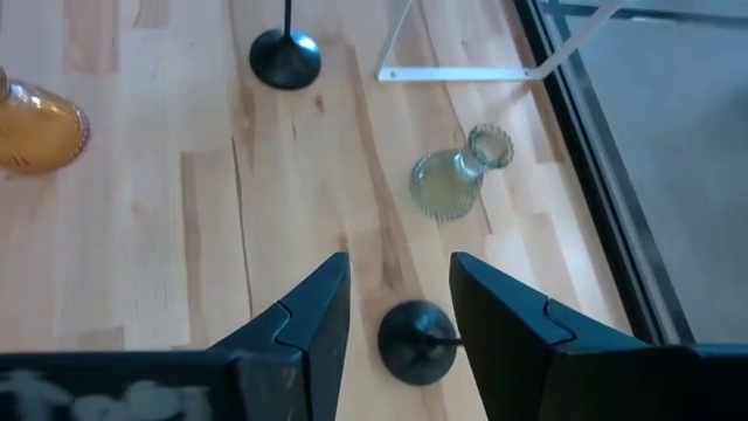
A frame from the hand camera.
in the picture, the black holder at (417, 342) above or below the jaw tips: Below
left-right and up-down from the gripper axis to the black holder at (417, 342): Right by 2.6 cm, down by 15.2 cm
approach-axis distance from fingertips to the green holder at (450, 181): 22.3 cm
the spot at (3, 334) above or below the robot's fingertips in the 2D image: Below
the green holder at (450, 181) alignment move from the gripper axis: Right by 5.8 cm, down by 3.9 cm
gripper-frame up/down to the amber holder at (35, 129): Up by 1.3 cm
